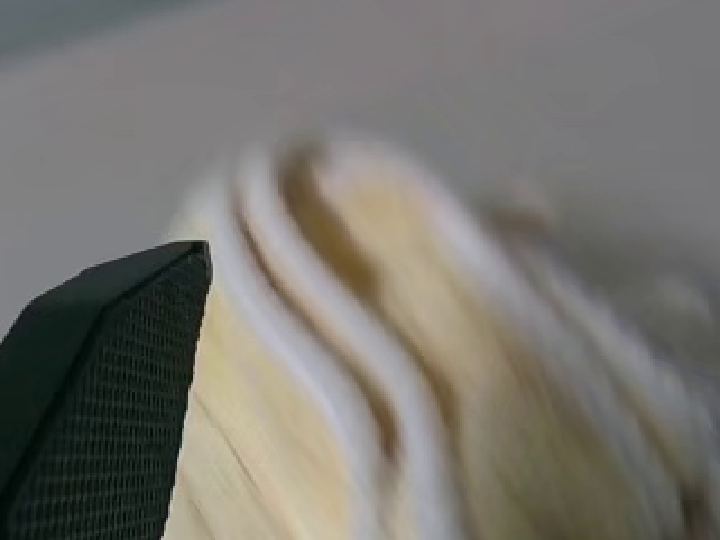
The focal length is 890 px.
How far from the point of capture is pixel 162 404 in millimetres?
92

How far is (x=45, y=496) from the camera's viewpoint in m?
0.066

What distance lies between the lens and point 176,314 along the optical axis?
0.316 feet

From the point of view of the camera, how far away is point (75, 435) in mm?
70

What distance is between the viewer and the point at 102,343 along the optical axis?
0.075 m

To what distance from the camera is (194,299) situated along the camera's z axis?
0.103 m

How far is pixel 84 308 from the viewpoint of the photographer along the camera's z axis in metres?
0.077

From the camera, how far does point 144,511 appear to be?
0.086 meters

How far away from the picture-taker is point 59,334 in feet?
0.244
